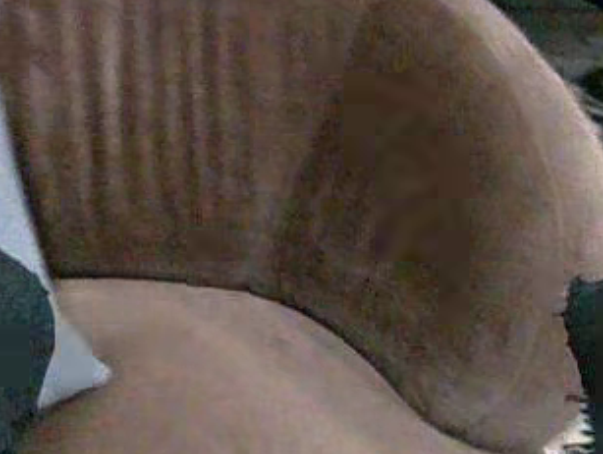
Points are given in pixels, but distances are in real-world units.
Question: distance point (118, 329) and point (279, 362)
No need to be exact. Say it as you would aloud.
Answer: Fifteen centimetres.

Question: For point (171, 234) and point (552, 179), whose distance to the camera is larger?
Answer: Point (171, 234).

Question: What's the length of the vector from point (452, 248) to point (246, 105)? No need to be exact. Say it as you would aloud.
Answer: Twenty-three centimetres.

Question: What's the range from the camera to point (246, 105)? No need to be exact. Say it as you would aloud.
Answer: Seventy-four centimetres.

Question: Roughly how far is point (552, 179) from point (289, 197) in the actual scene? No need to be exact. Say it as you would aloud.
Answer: Twenty-four centimetres.

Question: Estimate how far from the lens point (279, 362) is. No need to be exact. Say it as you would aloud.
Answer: Seventy-three centimetres.

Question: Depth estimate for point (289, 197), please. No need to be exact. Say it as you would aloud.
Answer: Seventy-six centimetres.

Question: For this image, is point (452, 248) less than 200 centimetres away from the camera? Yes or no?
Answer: Yes.

